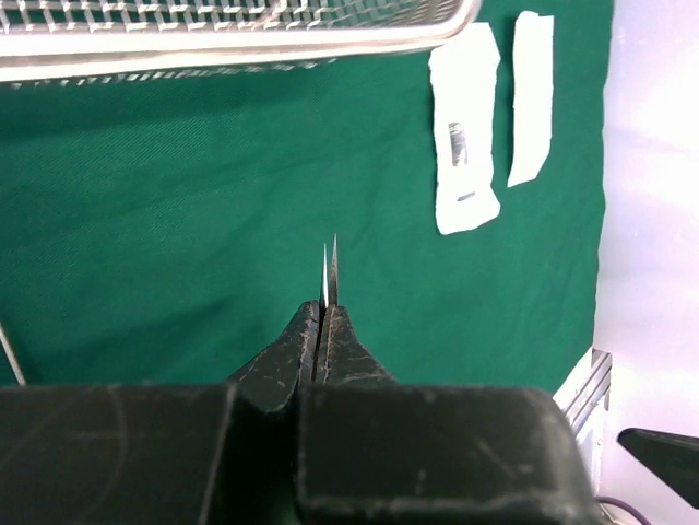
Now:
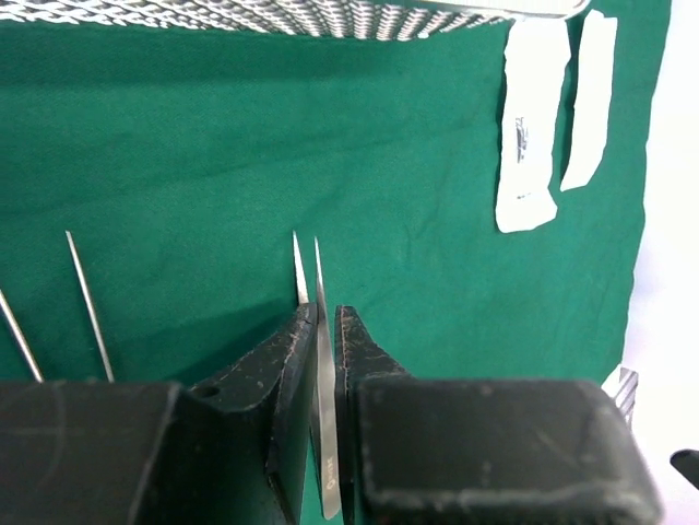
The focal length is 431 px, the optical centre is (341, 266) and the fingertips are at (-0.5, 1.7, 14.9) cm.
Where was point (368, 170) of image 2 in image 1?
[292, 190]
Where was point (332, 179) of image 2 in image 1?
[254, 203]
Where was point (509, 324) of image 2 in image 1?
[461, 321]
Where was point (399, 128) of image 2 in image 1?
[321, 147]
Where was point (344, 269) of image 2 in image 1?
[275, 286]
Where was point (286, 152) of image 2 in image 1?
[201, 183]
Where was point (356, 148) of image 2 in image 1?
[277, 170]
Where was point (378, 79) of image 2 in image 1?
[293, 103]
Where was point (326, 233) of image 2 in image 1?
[252, 255]
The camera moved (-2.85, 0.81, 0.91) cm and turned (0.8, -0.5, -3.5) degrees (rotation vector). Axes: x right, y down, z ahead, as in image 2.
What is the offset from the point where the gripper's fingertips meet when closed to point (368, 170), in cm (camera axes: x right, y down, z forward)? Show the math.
Same point in image 1: (292, 190)
Lens distortion: small
Corrected for the turn = (292, 190) rotated by (-0.8, 0.5, 3.5) degrees = (300, 194)
Disparity in x = 300 − 368 = -68 px
Pixels from centre = 300 − 341 = -41 px
Depth = (focal length × move right − pixels from centre × move ahead) / disparity = (431 × (-2.85) − (-41) × 0.91) / (-68) = (-1228.35 − (-37.31)) / (-68) = -1191.04 / (-68) = 17.5 cm
Right of the camera = (x − centre x) × depth / focal length = (368 − 341) × 17.5 / 431 = 1.1 cm
Down from the camera = (y − centre y) × depth / focal length = (170 − 266) × 17.5 / 431 = -3.9 cm
From the fingertips = (right, down, depth) − fingertips = (1.1, -3.9, 17.5) − (-0.5, 1.7, 14.9) = (1.6, -5.6, 2.6) cm
Would closing now pinch that exact spot? no
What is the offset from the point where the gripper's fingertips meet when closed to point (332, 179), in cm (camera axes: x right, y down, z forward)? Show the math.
Same point in image 1: (254, 203)
Lens distortion: small
Corrected for the turn = (254, 203) rotated by (-0.8, 0.5, 3.5) degrees = (262, 204)
Disparity in x = 262 − 332 = -70 px
Pixels from centre = 262 − 341 = -79 px
Depth = (focal length × move right − pixels from centre × move ahead) / disparity = (431 × (-2.85) − (-79) × 0.91) / (-70) = (-1228.35 − (-71.89)) / (-70) = -1156.46 / (-70) = 16.5 cm
Right of the camera = (x − centre x) × depth / focal length = (332 − 341) × 16.5 / 431 = -0.3 cm
Down from the camera = (y − centre y) × depth / focal length = (179 − 266) × 16.5 / 431 = -3.3 cm
From the fingertips = (right, down, depth) − fingertips = (-0.3, -3.3, 16.5) − (-0.5, 1.7, 14.9) = (0.2, -5.0, 1.6) cm
Would closing now pinch that exact spot? no
